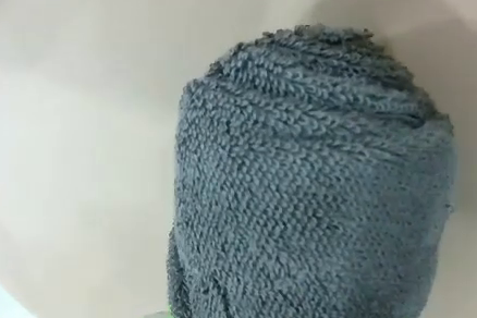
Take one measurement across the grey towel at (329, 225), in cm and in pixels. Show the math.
Physical size: about 6.1 cm
Edge pixels: (176, 216), (440, 232)
Apparent size = sqrt((440 - 176)^2 + (232 - 216)^2) = 264 px
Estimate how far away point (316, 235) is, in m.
0.076
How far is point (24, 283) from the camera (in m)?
0.294
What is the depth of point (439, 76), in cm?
12.3
